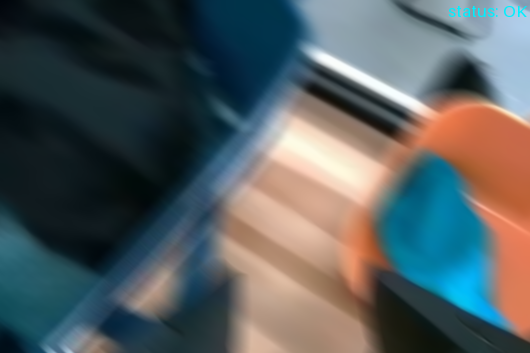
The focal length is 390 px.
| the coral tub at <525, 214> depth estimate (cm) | 28.0 |
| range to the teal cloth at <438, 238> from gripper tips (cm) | 19.5 |
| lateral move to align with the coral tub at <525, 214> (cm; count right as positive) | 17.6 |
